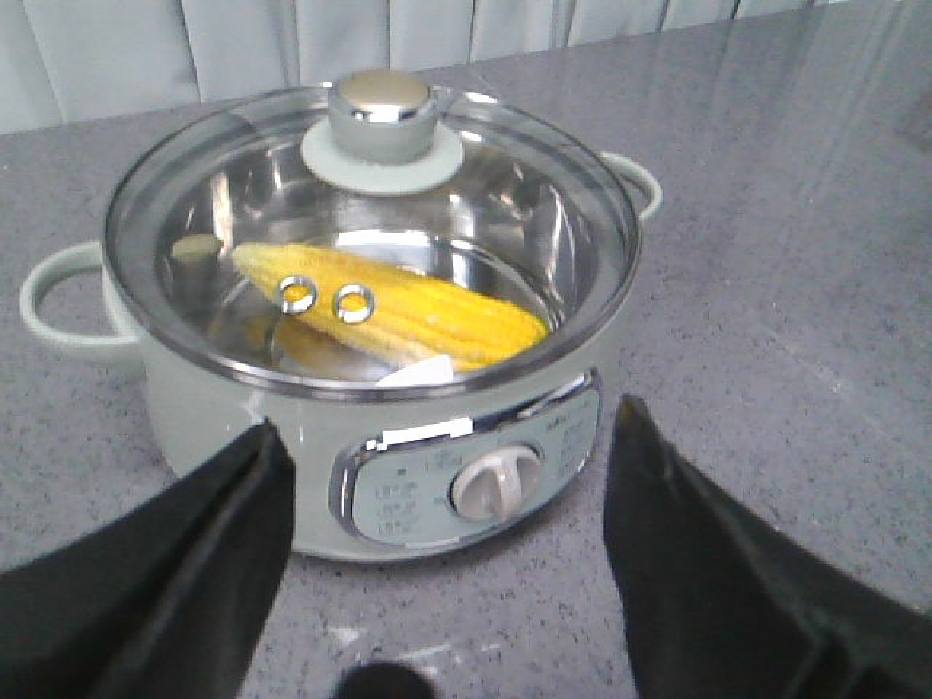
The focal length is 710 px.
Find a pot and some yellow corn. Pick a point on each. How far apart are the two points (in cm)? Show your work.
Pot: pixel (423, 455), depth ≈ 25.9 cm
Yellow corn: pixel (425, 316), depth ≈ 33.7 cm
Difference across the image ≈ 5.0 cm
Depth difference = 33.7 - 25.9 = 7.8 cm
Total distance = √(difference across the image² + depth difference²) = √(5.0² + 7.8²) = 9.3 cm
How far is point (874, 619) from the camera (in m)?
0.068
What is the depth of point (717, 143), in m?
0.670
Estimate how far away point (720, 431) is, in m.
0.416
